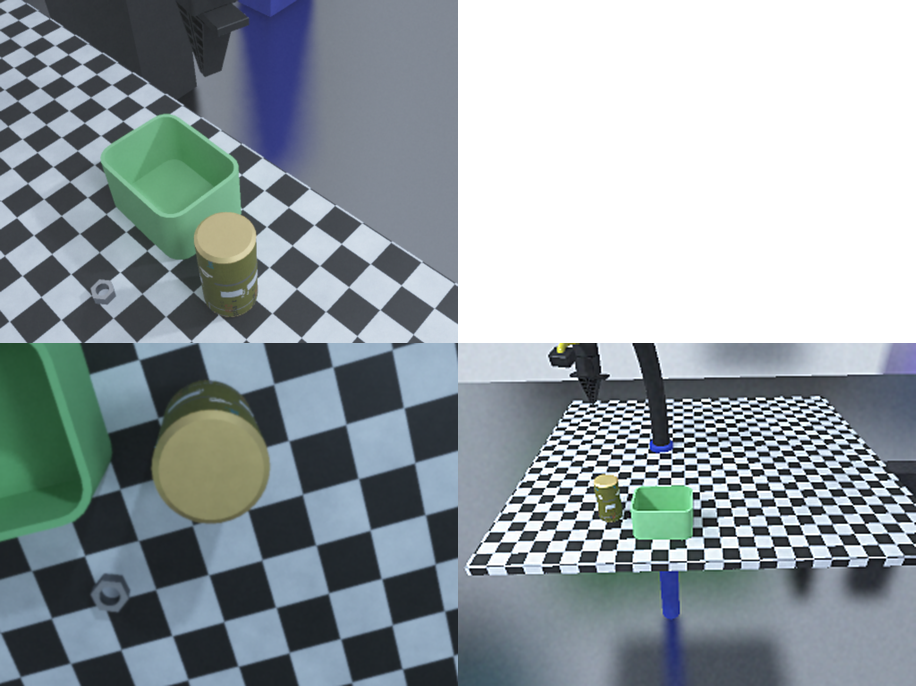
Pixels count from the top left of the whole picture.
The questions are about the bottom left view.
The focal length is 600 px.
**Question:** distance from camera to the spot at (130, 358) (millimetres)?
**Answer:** Around 426 mm.

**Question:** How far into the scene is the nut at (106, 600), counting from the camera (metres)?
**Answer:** Around 0.49 m.

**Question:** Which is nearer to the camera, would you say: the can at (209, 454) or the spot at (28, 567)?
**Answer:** The can at (209, 454).

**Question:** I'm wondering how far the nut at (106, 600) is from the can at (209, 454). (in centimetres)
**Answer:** Around 21 cm.

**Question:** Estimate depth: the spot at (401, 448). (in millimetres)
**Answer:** Around 460 mm.

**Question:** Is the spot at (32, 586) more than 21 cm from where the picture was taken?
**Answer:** Yes.

